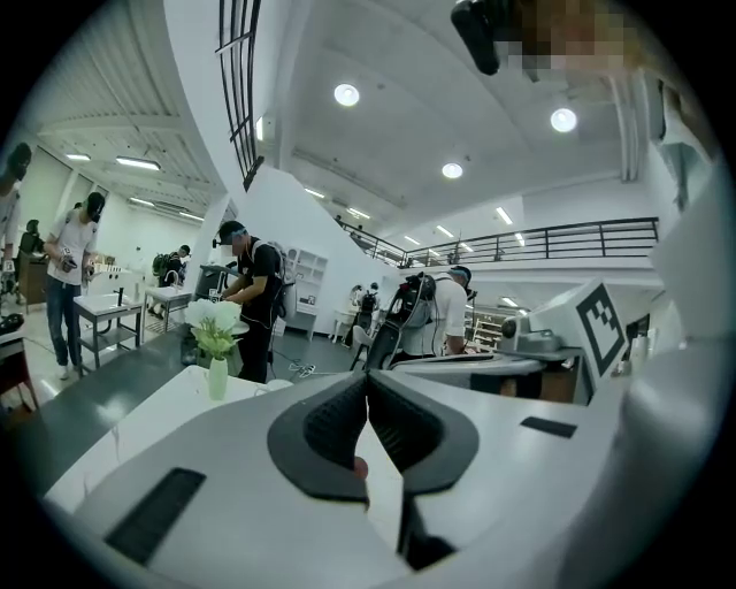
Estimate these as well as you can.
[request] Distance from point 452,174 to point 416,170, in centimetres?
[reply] It comes to 110.0 cm.
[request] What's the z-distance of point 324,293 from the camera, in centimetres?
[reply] Depth: 395.1 cm.
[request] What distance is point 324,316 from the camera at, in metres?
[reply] Roughly 3.932 m from the viewpoint.
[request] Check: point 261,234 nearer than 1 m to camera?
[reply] nope
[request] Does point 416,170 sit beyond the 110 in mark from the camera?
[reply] yep
